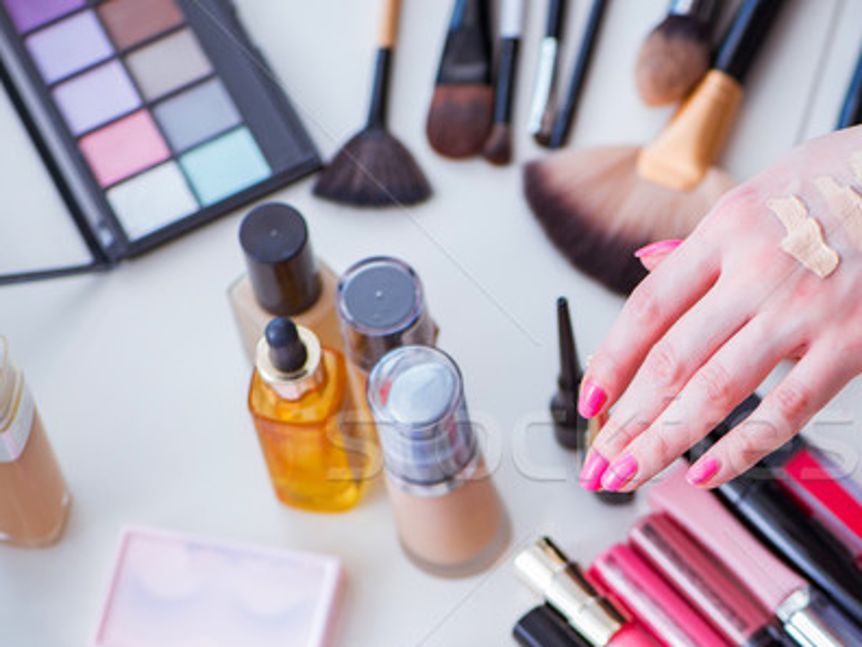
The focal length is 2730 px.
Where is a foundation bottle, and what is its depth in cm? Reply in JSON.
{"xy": [434, 465], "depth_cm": 86.1}
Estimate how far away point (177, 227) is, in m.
0.957
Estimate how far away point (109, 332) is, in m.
0.951
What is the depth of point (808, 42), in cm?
99.5
